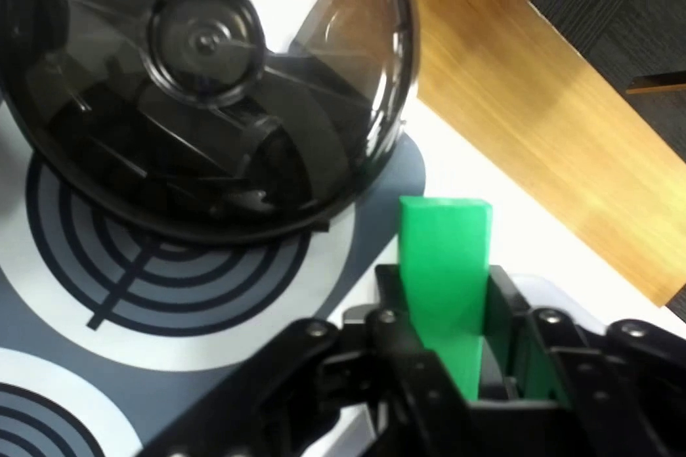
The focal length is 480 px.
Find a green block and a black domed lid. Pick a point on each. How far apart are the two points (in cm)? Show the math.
Green block: pixel (444, 232), depth ≈ 15.6 cm
Black domed lid: pixel (208, 109), depth ≈ 14.0 cm
Gap across the image ≈ 8.0 cm
Depth gap = 15.6 − 14.0 = 1.6 cm
Straight-line distance = √(gap across the image² + depth gap²) = √(8.0² + 1.6²) = 8.2 cm
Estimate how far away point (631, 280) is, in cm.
81.1
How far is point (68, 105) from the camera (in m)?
0.14
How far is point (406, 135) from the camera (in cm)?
16.0
